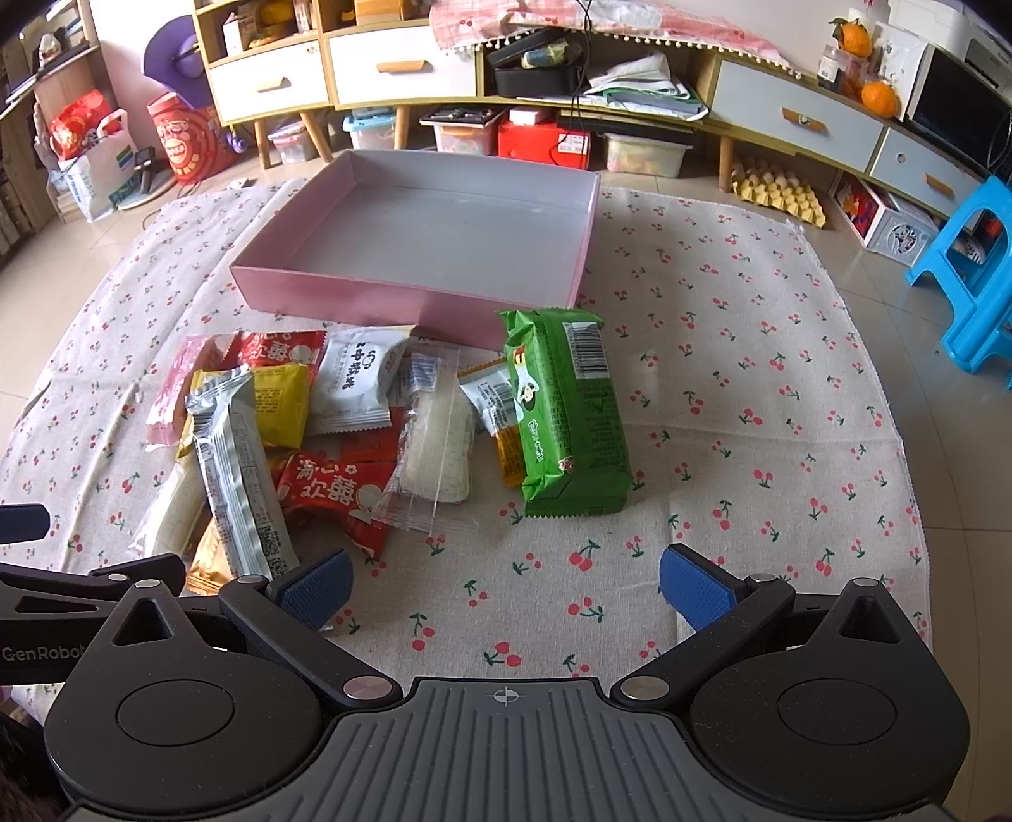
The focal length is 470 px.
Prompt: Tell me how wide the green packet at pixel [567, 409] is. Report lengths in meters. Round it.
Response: 0.05 m wide.

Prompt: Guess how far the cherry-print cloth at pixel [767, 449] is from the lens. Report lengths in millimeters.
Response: Estimated at 270 mm.

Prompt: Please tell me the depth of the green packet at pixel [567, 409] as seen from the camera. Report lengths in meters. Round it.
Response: 0.22 m, roughly.

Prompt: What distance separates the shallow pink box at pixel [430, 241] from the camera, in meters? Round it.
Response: That's 0.37 m.

